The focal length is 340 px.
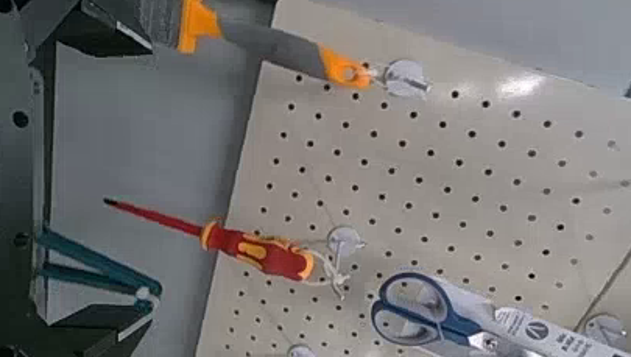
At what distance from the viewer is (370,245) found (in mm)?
364

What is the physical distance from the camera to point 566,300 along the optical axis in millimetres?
344

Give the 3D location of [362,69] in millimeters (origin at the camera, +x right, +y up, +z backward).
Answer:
(32, 74, -230)

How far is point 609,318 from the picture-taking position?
33.8 cm

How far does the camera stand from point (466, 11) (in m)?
0.319

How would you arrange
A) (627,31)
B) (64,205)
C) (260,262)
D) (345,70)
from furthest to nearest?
1. (64,205)
2. (627,31)
3. (260,262)
4. (345,70)

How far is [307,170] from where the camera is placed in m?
0.354

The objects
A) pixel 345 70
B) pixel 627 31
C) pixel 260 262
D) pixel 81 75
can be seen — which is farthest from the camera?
pixel 81 75

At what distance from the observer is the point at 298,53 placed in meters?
0.218

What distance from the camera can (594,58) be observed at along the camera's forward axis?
0.313m

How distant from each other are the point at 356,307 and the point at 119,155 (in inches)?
13.57

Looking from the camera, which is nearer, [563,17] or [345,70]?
[345,70]

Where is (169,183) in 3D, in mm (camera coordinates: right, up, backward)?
(-182, -6, -420)

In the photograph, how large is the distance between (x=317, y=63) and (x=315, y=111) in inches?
4.53

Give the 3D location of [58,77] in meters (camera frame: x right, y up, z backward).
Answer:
(-0.312, 0.123, -0.411)

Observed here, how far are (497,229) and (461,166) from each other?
0.253ft

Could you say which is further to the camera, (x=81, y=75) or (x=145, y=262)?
(x=145, y=262)

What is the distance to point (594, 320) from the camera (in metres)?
0.341

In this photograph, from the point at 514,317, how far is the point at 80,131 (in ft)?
1.733

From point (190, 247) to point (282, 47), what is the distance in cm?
31.7

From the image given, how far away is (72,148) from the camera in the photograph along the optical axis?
432mm

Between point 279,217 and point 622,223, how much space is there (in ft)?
1.102

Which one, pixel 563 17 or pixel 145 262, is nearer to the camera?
pixel 563 17
